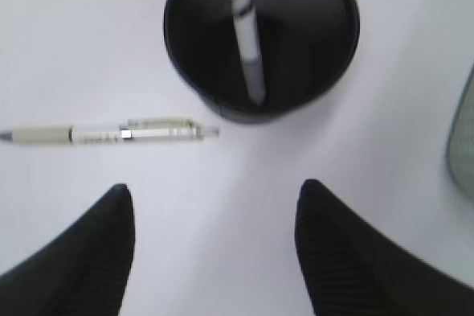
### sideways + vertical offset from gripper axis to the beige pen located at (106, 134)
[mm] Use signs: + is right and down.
(-70, 36)

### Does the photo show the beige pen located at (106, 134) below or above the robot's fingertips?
above

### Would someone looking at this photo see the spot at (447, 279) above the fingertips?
no

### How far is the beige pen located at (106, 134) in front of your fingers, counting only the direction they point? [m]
0.136

